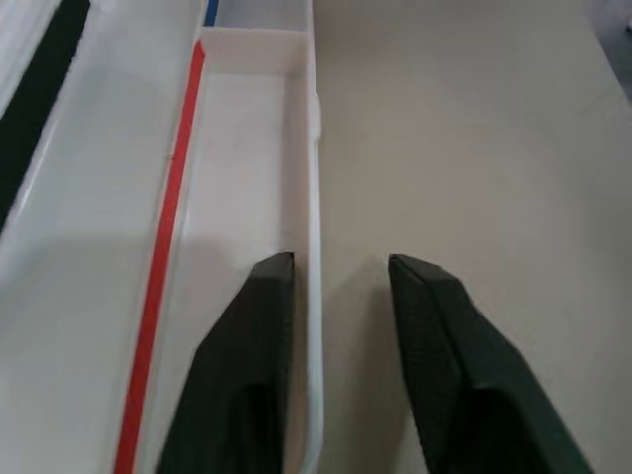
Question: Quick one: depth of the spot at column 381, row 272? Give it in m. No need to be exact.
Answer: Approx. 0.10 m

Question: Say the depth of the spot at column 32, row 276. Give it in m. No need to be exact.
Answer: Approx. 0.10 m

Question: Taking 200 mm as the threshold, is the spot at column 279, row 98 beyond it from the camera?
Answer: No

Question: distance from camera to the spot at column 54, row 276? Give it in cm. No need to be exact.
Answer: Approx. 10 cm

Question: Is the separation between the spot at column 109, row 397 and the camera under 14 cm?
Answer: Yes

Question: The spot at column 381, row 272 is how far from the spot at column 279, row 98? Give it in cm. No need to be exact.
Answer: Approx. 7 cm

